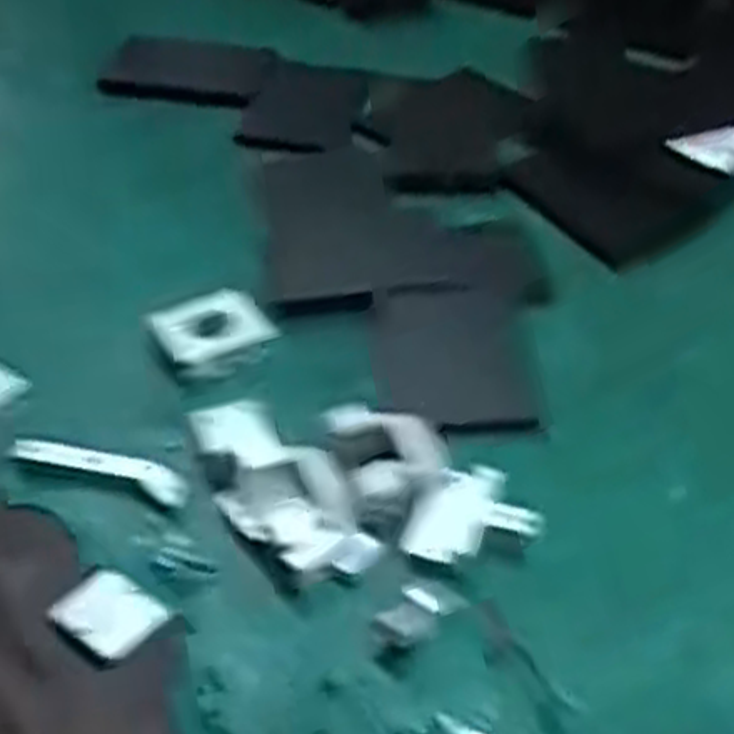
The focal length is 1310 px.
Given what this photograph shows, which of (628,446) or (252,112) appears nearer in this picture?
(628,446)

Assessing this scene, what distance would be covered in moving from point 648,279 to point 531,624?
28.4 centimetres

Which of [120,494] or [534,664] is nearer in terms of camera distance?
[534,664]

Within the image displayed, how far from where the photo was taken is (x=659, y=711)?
0.610 m

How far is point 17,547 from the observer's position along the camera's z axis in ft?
2.289

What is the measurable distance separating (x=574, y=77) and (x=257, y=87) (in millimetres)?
242

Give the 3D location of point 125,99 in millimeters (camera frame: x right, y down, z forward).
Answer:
(-192, -213, 1048)

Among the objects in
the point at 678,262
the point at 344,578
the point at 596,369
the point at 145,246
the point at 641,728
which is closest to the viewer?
the point at 641,728

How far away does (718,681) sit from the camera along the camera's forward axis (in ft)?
2.025

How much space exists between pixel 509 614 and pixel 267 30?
65.6 centimetres

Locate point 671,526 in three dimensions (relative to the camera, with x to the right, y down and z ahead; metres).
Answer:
(0.162, 0.085, 0.694)

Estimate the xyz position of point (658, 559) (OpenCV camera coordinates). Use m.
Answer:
(0.150, 0.100, 0.673)

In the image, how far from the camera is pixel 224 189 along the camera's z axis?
984 millimetres

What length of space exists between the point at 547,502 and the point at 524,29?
0.491 meters

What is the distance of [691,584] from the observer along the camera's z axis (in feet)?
2.168

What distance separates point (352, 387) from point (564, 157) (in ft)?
0.987

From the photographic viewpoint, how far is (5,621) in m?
0.665

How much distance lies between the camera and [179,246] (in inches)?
38.40

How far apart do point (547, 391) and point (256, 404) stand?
16.7 cm

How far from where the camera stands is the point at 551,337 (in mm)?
778

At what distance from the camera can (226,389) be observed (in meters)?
0.752

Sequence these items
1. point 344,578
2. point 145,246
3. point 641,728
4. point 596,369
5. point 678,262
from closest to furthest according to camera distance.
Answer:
point 641,728, point 344,578, point 596,369, point 678,262, point 145,246

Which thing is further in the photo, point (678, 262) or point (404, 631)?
point (678, 262)
